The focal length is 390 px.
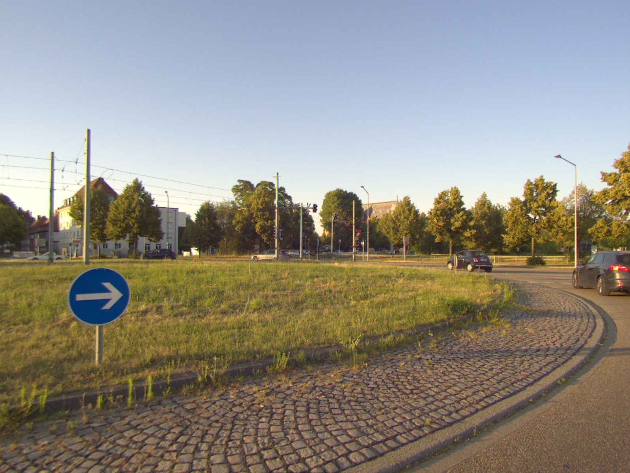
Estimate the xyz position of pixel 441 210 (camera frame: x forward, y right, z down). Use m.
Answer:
(49.59, 15.89, -3.16)

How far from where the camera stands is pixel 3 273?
38.7 ft

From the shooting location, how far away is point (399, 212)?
205 feet

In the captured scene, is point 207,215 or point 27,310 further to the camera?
point 207,215

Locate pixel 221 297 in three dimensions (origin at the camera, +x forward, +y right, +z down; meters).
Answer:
(8.37, -2.04, 1.27)

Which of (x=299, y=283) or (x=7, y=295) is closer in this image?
(x=7, y=295)

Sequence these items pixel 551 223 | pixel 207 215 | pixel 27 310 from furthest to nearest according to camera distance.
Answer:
pixel 207 215 → pixel 551 223 → pixel 27 310

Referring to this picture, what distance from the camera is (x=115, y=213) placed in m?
57.7

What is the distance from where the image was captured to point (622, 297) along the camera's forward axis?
11483mm

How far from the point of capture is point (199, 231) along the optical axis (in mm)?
62929

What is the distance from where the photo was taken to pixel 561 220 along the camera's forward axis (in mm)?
40360

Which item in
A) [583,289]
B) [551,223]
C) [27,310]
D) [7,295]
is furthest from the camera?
[551,223]

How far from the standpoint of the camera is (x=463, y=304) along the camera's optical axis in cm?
786

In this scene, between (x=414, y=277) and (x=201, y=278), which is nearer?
(x=201, y=278)

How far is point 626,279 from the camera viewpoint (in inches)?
479

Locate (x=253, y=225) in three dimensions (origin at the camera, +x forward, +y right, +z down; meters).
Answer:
(61.11, -9.72, -1.62)

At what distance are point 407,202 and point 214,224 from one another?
34.6m

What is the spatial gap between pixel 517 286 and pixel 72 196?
232 ft

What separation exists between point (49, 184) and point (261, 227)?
107 ft

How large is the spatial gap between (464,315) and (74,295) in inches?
252

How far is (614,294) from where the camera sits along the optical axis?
41.2 ft

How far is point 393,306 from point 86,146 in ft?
79.7

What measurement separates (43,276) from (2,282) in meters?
1.47
